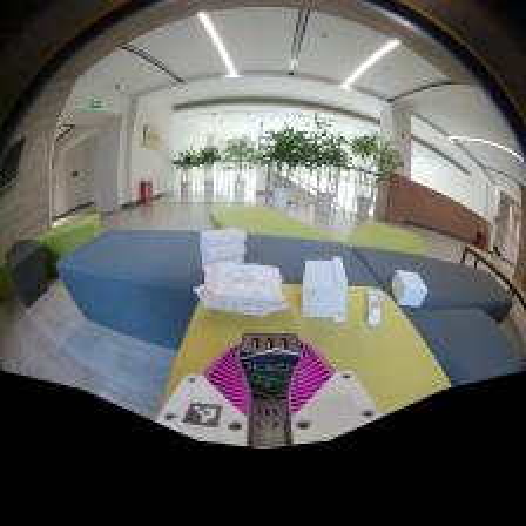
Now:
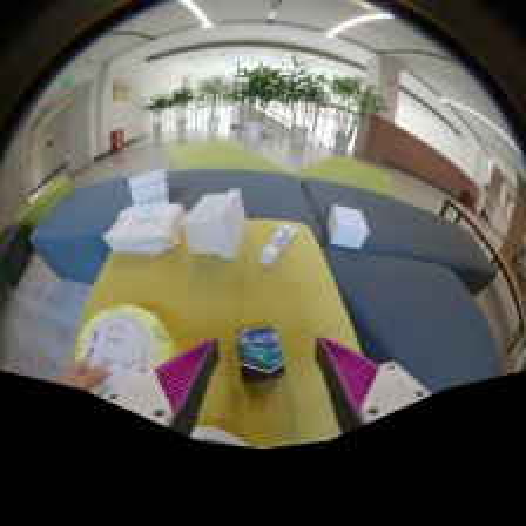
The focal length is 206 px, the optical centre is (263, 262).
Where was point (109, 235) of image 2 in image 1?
[205, 290]
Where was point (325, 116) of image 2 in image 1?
[346, 180]
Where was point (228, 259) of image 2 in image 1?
[341, 322]
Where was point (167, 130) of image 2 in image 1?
[195, 190]
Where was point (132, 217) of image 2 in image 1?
[228, 274]
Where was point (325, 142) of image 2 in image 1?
[347, 207]
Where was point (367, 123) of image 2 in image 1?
[386, 183]
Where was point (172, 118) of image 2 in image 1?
[199, 178]
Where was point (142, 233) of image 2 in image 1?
[249, 293]
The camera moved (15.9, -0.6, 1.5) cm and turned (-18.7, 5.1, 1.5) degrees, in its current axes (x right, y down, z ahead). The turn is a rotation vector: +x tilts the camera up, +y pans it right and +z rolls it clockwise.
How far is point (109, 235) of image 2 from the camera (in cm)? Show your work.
In image 1: (205, 290)
Lens distortion: too large to triangulate
Depth by eye: about 29.7 cm
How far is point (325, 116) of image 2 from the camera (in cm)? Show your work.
In image 1: (346, 180)
Lens distortion: too large to triangulate
Depth by eye: about 363.7 cm
